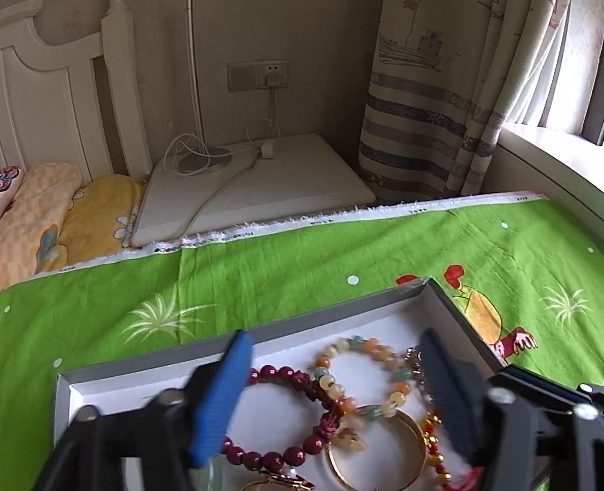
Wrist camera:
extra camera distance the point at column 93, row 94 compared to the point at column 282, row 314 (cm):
41.3
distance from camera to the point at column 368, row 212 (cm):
34.5
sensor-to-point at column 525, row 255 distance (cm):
28.6
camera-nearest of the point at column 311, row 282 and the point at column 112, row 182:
point at column 311, row 282
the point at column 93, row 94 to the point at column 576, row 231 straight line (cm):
111.8
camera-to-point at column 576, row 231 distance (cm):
32.3
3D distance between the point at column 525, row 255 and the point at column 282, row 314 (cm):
27.2
